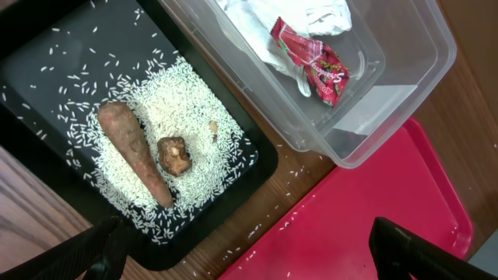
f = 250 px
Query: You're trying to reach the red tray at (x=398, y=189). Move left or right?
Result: right
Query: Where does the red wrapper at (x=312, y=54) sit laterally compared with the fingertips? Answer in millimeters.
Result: 74 mm to the right
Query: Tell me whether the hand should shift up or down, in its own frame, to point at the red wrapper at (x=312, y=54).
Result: up
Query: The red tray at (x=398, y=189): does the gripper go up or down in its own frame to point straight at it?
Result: down
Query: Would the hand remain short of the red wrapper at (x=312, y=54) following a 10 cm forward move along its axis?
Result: yep
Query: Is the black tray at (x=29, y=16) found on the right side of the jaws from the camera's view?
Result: nope
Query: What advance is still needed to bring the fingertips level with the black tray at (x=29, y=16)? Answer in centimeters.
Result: 17.5 cm
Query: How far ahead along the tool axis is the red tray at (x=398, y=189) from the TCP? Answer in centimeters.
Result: 24.9 cm
